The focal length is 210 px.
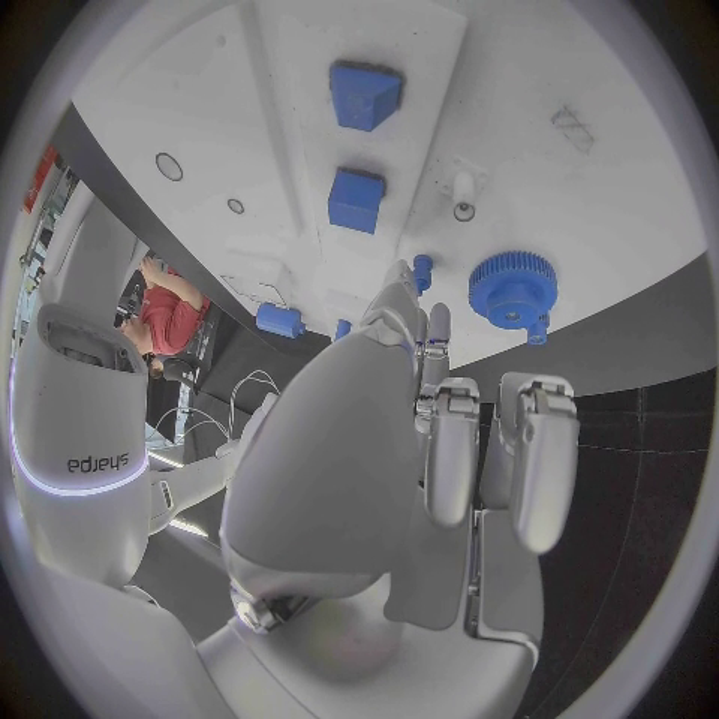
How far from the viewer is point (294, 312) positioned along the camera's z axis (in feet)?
0.865

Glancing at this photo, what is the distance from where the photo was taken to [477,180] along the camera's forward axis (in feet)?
0.216

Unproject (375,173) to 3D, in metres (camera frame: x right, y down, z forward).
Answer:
(0.005, -0.063, 0.072)

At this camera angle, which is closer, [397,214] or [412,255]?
[397,214]

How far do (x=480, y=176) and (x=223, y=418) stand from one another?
1.712m

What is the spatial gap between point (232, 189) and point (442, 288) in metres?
0.149

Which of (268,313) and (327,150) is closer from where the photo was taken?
(327,150)

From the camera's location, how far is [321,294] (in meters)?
0.206

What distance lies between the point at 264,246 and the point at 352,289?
81 millimetres

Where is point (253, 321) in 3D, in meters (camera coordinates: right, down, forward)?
(-0.250, -0.074, 0.425)

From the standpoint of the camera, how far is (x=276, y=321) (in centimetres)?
26.2

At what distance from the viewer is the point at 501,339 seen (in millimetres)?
176

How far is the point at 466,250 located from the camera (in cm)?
10.3

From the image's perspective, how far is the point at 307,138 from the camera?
61 mm

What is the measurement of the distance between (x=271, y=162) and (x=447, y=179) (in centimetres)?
8.2

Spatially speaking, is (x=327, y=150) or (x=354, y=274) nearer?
(x=327, y=150)

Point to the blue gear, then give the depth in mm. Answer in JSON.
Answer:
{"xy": [510, 289], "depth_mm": 97}

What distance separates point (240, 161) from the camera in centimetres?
7.3
